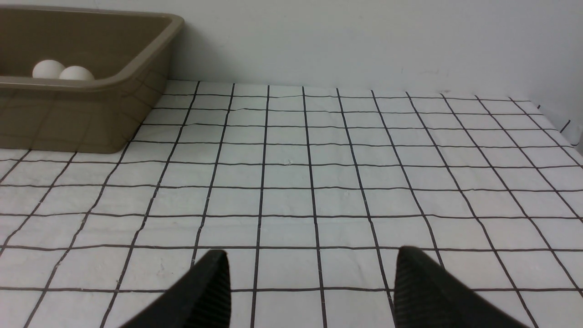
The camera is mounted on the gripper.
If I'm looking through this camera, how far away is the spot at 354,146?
Roughly 45.6 centimeters

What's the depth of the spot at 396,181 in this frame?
Roughly 40.5 centimeters

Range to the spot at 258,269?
Roughly 30.6 centimeters

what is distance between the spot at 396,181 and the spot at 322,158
Roughly 7.9 centimeters

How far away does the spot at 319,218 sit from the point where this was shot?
Roughly 35.5 centimeters

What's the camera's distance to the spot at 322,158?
Roughly 43.2 centimeters

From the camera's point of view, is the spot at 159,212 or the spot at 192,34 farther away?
The spot at 192,34

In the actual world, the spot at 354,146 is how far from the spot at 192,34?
Roughly 26.6 centimeters

